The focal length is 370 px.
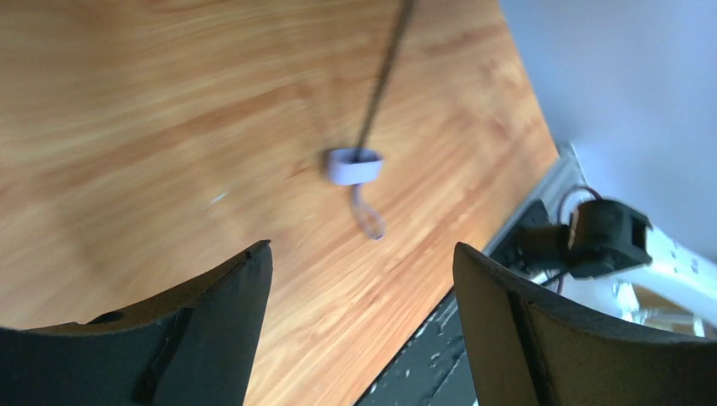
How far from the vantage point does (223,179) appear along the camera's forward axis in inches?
11.02

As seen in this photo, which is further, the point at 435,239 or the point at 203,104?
the point at 435,239

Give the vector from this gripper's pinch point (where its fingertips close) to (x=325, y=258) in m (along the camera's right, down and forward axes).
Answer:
(-0.034, 0.029, 0.175)

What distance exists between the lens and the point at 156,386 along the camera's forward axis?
0.066 m

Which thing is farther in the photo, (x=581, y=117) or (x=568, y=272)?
(x=581, y=117)

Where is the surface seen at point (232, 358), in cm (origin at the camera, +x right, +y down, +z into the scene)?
(-3.8, 4.4, 10.4)

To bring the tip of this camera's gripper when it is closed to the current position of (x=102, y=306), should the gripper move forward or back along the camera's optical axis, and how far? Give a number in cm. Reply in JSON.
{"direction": "forward", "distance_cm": 7.1}

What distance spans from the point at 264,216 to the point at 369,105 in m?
0.172

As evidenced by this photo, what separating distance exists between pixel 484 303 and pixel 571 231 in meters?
0.392

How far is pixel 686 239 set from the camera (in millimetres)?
660

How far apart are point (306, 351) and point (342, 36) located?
1.015 feet

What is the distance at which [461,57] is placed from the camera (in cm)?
52.1

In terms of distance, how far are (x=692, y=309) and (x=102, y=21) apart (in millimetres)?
646

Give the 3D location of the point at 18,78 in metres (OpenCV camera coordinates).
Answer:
(-0.204, -0.075, 0.213)

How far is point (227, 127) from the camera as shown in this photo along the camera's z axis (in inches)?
11.33

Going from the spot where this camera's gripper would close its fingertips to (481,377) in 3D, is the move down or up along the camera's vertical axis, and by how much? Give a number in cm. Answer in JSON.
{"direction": "down", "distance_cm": 3.6}

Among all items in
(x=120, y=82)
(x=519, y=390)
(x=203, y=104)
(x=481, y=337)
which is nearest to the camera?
(x=519, y=390)

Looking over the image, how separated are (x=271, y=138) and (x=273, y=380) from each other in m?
0.194

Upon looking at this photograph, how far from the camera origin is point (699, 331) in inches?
25.83

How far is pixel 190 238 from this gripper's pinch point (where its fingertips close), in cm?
16.4

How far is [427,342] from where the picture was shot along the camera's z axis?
38.3 cm

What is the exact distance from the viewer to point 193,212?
262 millimetres

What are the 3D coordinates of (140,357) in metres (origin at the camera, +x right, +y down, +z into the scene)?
(-0.038, 0.025, 0.061)

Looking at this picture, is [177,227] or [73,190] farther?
[177,227]

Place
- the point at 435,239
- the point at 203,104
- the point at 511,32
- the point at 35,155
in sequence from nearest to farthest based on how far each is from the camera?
the point at 35,155, the point at 203,104, the point at 435,239, the point at 511,32

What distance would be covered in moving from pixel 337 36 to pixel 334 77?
4.9cm

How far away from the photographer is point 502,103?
1.884 feet
